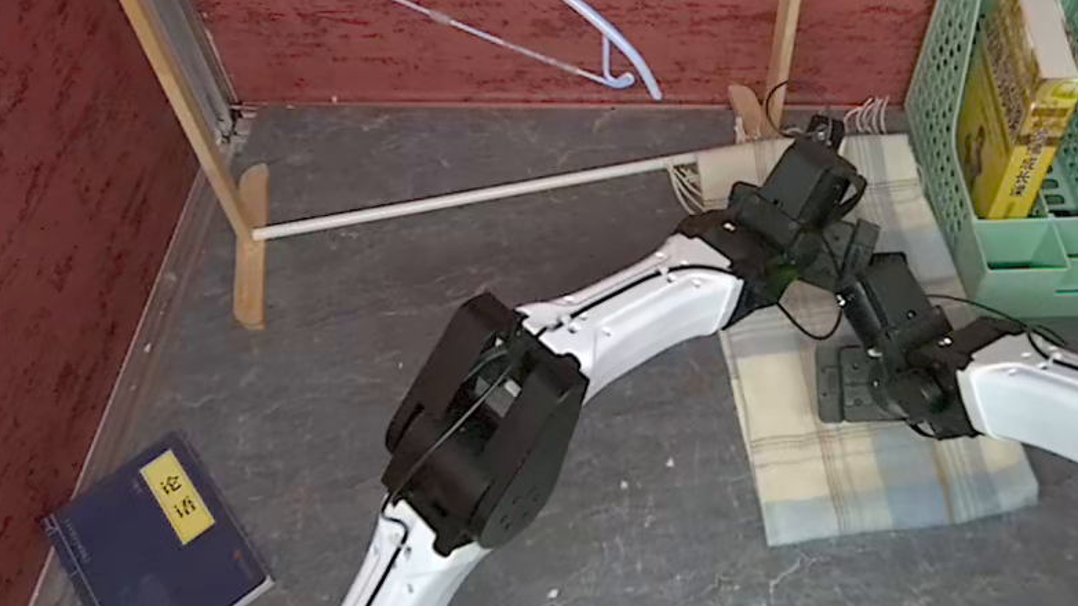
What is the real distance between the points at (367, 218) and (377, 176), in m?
0.077
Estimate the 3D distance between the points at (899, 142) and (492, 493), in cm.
73.0
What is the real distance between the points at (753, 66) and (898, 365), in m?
0.563
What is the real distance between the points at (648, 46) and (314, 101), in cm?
43.0
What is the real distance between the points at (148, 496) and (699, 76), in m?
0.744
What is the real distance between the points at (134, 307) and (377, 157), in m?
0.309
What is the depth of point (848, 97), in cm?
124.2
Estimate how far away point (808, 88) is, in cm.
125.3
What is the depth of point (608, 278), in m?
0.664
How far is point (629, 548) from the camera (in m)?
0.892
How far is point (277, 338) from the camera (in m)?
1.025
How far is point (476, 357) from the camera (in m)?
0.584
